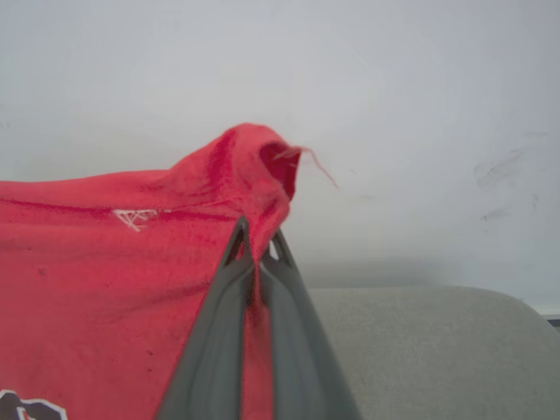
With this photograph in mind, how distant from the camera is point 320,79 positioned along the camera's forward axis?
36.7 cm

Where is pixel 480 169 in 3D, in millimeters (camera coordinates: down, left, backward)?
(-61, -301, -447)

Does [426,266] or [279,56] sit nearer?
[279,56]

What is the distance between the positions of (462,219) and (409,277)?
15.3 centimetres

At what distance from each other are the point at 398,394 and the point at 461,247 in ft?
1.134

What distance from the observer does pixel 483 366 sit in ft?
1.021

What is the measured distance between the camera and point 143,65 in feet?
1.137

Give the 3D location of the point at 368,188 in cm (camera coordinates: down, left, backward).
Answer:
(-3.4, -13.9, -46.7)

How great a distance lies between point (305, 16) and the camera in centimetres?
32.5

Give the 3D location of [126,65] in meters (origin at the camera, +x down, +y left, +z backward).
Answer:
(-0.187, 0.198, -0.346)

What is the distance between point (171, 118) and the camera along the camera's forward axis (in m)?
0.390

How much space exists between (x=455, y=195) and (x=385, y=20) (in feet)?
0.950

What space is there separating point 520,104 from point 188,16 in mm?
437

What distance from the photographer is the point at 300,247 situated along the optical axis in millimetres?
542

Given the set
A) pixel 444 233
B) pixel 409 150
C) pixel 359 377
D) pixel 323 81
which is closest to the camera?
pixel 359 377

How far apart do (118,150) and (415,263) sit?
56.5 cm

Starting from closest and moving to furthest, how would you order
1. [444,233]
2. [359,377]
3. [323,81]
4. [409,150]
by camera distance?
[359,377], [323,81], [409,150], [444,233]

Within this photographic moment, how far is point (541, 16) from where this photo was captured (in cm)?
32.9

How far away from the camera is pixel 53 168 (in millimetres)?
435

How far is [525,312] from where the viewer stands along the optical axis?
14.37 inches

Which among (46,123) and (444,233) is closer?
(46,123)

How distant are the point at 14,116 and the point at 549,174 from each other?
32.10 inches

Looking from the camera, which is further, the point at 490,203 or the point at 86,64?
the point at 490,203
